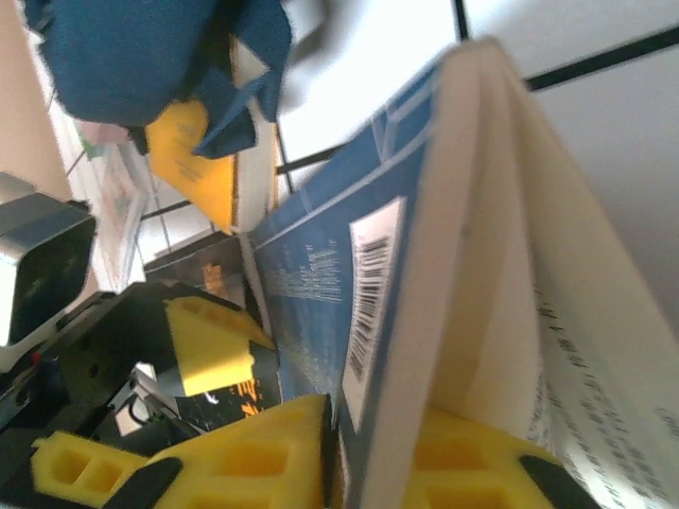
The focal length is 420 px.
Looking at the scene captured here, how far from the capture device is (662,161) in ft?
0.290

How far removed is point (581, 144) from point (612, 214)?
0.018m

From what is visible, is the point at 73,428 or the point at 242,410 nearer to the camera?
the point at 73,428

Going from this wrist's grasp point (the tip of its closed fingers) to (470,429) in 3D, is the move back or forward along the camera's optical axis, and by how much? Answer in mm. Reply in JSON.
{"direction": "back", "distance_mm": 23}

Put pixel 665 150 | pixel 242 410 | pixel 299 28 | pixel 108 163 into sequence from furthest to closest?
pixel 108 163
pixel 242 410
pixel 299 28
pixel 665 150

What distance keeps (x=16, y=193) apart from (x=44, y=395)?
85 mm

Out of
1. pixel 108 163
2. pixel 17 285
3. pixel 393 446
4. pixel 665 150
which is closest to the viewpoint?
pixel 393 446

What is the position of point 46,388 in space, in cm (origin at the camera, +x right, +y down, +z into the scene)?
(-12.2, 5.4, 17.2)

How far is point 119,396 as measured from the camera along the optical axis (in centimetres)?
21.7

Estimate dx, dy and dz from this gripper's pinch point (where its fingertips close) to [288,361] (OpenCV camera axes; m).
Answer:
(-0.027, 0.014, 0.108)

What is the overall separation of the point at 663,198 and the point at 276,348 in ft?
0.571

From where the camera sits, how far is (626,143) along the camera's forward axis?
0.303 ft

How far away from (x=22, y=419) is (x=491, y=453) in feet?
0.600

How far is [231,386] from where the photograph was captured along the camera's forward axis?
283 millimetres

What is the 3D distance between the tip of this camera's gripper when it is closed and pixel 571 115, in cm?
8.7

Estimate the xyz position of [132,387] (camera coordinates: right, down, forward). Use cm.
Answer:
(-11.8, 7.3, 23.7)

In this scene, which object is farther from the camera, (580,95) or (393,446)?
(580,95)

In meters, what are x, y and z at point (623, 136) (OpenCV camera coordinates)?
(0.063, -0.027, 0.093)

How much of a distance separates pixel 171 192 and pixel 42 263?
18.2cm

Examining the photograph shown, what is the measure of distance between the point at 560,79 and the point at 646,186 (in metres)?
0.032

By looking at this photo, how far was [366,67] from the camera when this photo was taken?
0.469 feet

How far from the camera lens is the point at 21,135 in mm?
653

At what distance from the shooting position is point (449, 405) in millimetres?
76

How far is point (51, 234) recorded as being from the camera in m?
0.143

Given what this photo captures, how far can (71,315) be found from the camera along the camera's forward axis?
0.655 feet

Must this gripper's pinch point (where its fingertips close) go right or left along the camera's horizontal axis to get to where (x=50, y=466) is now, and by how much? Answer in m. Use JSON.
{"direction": "left", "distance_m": 0.095}
